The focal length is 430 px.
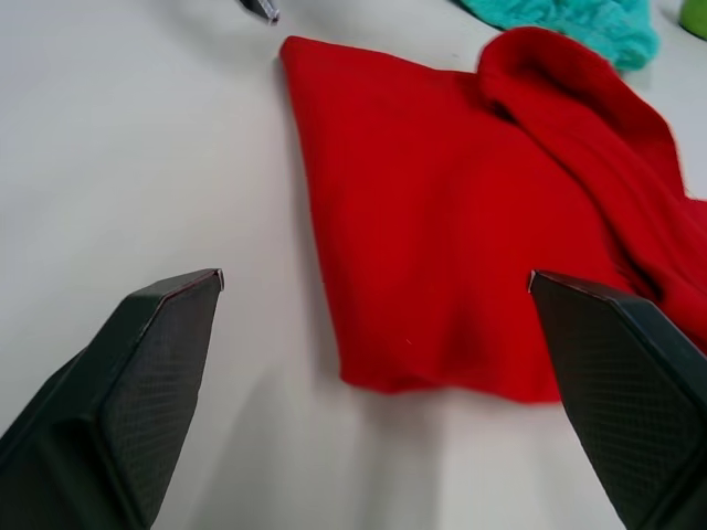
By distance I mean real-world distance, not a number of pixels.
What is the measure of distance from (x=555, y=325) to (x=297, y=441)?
0.08 metres

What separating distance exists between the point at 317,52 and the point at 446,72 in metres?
0.09

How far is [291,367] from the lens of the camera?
0.443 feet

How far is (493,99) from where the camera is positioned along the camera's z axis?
251 mm

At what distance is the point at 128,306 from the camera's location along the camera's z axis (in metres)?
0.07

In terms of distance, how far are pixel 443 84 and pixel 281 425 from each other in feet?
0.74

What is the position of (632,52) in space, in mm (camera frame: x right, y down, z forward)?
(234, -176, 358)

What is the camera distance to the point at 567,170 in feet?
0.75

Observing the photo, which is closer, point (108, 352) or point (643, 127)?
point (108, 352)

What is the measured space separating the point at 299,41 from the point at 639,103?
0.20m

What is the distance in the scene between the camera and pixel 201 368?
3.72 inches

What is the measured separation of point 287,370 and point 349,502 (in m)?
0.04

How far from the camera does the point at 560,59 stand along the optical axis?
0.25 m

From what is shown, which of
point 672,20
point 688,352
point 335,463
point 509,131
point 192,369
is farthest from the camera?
point 672,20

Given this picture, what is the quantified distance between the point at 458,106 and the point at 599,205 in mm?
96

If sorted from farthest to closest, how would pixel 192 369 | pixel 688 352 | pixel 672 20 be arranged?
pixel 672 20, pixel 192 369, pixel 688 352

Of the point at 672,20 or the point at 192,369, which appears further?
the point at 672,20

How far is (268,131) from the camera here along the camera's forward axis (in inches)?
8.23

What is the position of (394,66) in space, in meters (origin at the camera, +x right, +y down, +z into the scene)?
(0.025, -0.117, 0.258)

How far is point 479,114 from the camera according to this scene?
0.809ft

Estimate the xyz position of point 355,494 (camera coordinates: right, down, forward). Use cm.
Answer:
(0.0, 6.4, 11.9)

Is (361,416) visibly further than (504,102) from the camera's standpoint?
No

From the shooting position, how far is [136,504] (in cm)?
6.4
